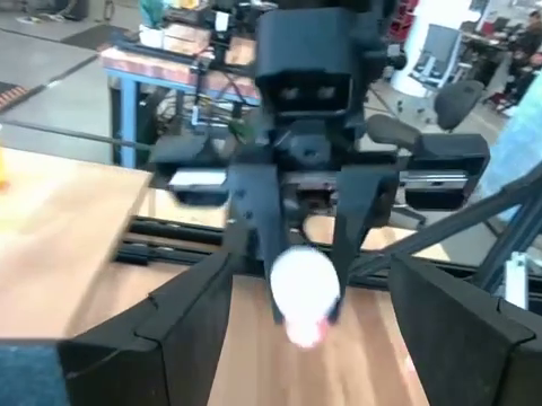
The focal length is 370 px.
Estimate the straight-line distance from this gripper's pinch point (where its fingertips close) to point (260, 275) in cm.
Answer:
43.2

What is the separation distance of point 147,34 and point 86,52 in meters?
3.234

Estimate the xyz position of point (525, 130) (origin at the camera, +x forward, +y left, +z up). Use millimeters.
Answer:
(2900, -2086, 597)

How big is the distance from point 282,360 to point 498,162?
3476 mm

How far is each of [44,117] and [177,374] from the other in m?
3.198

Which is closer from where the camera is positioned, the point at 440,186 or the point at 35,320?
the point at 440,186

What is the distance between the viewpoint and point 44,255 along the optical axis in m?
0.302

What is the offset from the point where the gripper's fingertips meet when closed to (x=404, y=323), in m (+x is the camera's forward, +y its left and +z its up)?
(-0.015, -0.021, -0.012)

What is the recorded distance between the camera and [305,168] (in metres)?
0.230

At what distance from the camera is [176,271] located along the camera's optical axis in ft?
1.710

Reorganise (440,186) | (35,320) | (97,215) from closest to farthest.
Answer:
(440,186), (35,320), (97,215)

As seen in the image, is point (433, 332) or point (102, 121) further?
point (102, 121)

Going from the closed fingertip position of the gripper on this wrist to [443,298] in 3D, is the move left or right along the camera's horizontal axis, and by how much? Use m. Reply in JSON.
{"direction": "right", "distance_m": 0.022}

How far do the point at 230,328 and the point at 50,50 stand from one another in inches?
182.68

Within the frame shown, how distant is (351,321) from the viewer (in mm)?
502

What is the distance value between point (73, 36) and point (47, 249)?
529.7cm

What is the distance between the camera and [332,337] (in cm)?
47.3

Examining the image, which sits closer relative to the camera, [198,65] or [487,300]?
[487,300]

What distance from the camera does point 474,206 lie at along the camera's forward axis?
498 mm

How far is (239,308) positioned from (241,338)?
49 millimetres

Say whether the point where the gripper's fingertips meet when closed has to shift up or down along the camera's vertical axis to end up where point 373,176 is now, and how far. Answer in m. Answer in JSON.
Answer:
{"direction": "up", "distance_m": 0.035}

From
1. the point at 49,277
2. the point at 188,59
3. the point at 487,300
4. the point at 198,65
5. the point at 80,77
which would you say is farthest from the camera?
the point at 80,77

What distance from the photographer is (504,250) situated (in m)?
0.534

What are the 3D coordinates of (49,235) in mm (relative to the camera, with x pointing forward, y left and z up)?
(322, 192, -28)

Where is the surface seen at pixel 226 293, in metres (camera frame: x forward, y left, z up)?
(0.096, 0.012, -0.024)

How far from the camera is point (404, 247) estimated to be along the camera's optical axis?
1.730 ft

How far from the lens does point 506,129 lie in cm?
317.3
